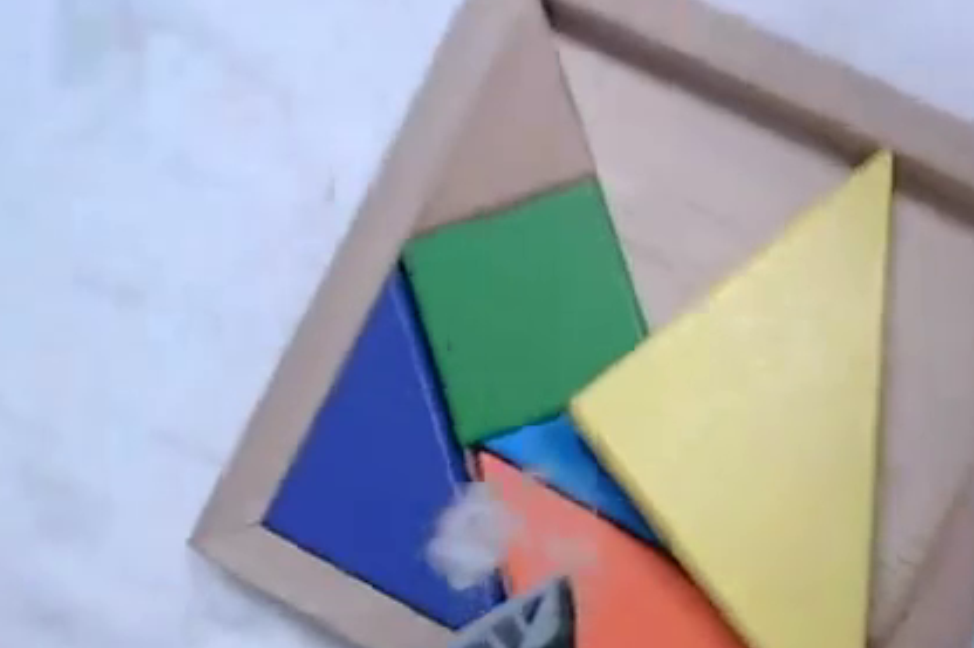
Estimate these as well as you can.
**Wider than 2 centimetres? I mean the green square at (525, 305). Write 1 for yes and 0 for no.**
1

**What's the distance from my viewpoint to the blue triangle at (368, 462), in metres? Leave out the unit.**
0.167

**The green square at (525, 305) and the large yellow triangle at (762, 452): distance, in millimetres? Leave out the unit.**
43

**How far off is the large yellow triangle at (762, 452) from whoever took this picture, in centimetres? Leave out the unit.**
16.0

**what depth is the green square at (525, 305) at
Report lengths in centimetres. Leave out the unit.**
16.5

